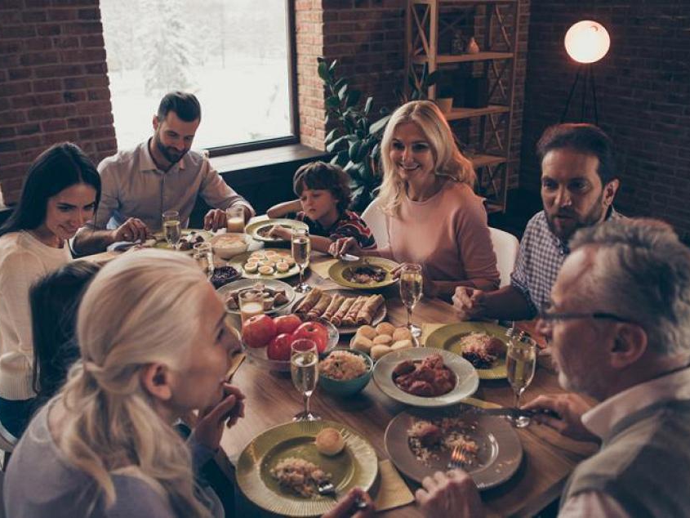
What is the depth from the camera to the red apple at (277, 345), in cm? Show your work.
Opposite edges: (281, 333), (281, 361)
Physical span across the line of sight ≈ 7.6 cm
Span in the image = 361 - 333 = 28 px
Focal length ≈ 640 px
Distance from the camera = focal length × physical span / span in the image = 640 × 7.6 / 28 = 173.7 cm
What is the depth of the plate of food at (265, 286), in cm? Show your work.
Opposite edges: (219, 294), (296, 294)
Physical span across the line of sight ≈ 26.7 cm
Span in the image = 296 - 219 = 77 px
Distance from the camera = focal length × physical span / span in the image = 640 × 26.7 / 77 = 221.9 cm
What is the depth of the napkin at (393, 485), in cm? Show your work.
Opposite edges: (387, 459), (387, 510)
Physical span across the line of sight ≈ 10.5 cm
Span in the image = 510 - 459 = 51 px
Distance from the camera = focal length × physical span / span in the image = 640 × 10.5 / 51 = 131.8 cm
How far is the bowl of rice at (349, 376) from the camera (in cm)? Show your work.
Opposite edges: (319, 372), (371, 372)
Physical span across the line of sight ≈ 13.6 cm
Span in the image = 371 - 319 = 52 px
Distance from the camera = focal length × physical span / span in the image = 640 × 13.6 / 52 = 167.4 cm
